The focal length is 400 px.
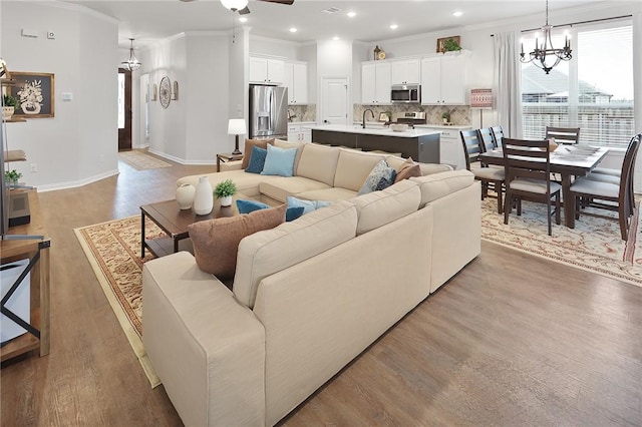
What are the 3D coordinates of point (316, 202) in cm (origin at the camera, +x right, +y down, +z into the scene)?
(-3, -6, 232)

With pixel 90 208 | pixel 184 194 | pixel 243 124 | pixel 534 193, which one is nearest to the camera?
pixel 184 194

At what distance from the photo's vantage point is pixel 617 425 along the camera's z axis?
1698 millimetres

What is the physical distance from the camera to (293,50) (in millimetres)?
9383

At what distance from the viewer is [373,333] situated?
2230 millimetres

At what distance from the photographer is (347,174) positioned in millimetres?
4375

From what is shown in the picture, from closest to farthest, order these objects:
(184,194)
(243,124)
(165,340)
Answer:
(165,340)
(184,194)
(243,124)

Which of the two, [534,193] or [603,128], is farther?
[603,128]

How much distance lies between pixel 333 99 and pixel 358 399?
26.6 ft

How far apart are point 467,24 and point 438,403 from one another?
7.61m

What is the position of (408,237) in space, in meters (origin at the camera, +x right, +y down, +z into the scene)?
(0.53, 0.14, 2.43)

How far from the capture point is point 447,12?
6672 millimetres

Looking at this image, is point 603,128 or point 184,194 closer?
point 184,194

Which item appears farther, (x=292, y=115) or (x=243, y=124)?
(x=292, y=115)

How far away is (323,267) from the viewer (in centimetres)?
180

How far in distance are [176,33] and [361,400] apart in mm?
8939

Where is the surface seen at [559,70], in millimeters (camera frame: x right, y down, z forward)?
(4022, -2413, 6742)

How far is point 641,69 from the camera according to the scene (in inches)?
232

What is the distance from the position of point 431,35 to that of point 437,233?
6.84 meters

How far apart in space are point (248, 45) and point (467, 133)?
16.1 feet

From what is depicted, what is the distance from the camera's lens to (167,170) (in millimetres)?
8180

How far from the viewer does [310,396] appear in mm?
1877

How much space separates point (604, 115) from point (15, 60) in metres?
8.98
